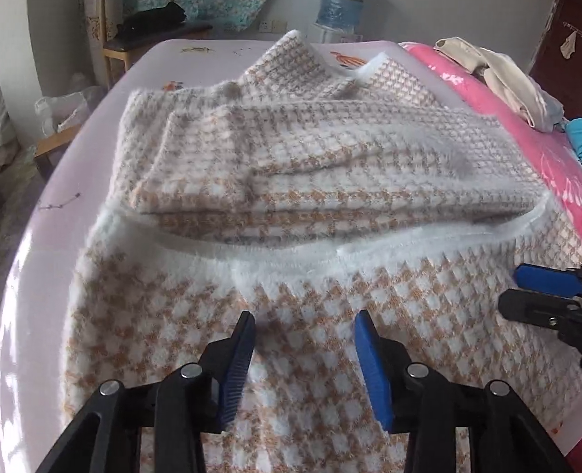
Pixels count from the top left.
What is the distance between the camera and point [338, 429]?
102 mm.
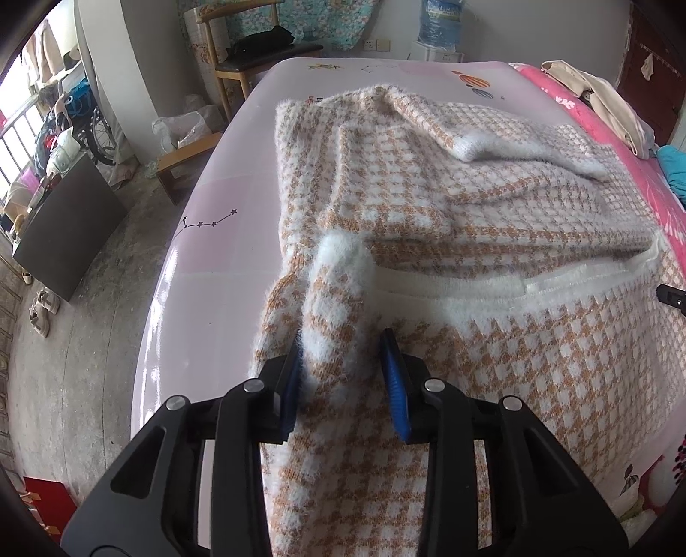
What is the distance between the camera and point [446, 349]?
116 mm.
